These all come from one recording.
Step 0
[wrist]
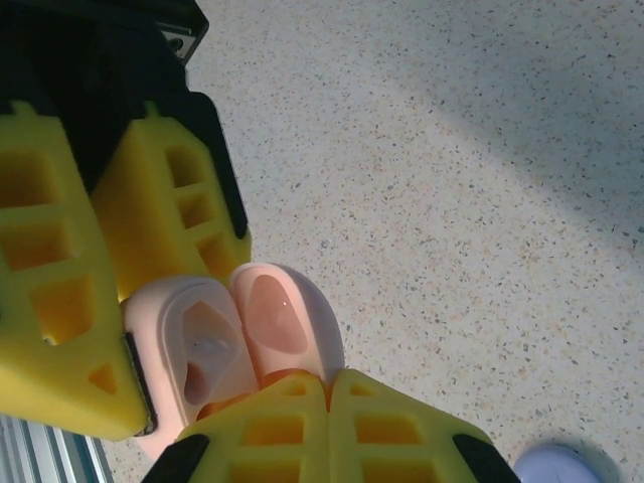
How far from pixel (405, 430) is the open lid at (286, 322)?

1.3 in.

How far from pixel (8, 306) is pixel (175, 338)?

1.1 in.

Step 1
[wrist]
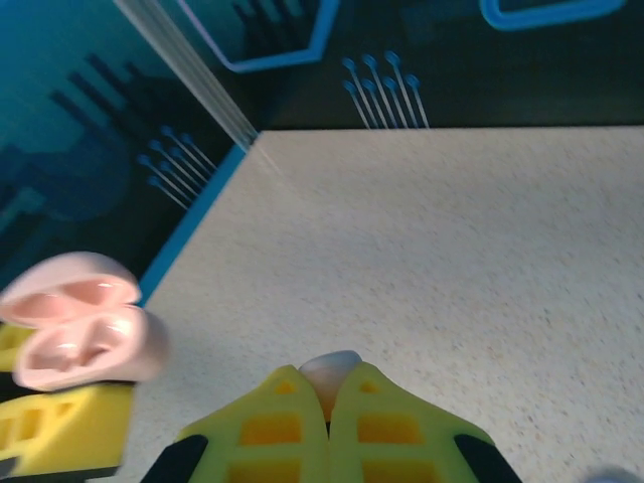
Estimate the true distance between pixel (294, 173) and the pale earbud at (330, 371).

25.4 in.

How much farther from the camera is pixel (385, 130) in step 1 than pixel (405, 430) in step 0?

23.2 in.

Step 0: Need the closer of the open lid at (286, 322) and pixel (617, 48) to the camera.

The open lid at (286, 322).

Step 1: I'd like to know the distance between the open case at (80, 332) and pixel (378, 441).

4.3 in.

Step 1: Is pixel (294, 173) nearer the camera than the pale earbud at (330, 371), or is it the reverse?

The pale earbud at (330, 371).

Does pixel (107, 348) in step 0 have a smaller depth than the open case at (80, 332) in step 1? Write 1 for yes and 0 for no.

1

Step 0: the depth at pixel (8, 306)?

2.5 in.

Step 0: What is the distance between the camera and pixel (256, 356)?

3.6 in.

